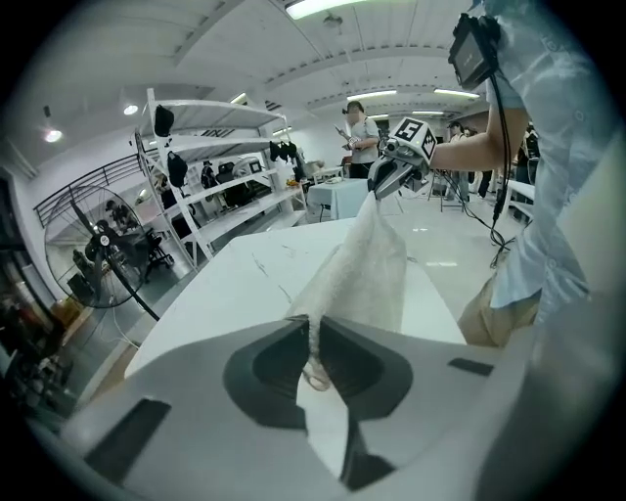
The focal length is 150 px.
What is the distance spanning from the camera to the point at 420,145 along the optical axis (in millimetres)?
211

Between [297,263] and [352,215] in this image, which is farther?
[352,215]

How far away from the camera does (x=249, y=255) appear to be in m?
0.504

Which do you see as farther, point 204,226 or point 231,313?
point 204,226

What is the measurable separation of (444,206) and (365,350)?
137.79 inches

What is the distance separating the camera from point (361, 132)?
5.362 ft

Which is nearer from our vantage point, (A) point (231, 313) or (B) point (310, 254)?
(A) point (231, 313)

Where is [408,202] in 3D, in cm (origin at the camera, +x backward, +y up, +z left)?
(-275.2, 96.9, -203.7)

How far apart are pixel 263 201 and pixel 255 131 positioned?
1437mm

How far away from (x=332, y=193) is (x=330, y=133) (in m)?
4.545

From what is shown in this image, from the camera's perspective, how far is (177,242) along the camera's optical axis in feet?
4.100

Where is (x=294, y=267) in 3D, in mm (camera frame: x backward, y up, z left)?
(-396, -55, 48)

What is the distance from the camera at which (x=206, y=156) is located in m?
1.356

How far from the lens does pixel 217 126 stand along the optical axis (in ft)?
4.804

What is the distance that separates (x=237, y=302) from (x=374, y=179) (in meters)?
0.428

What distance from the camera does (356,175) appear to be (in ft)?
6.501

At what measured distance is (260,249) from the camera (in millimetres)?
534

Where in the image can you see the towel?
[362,274]
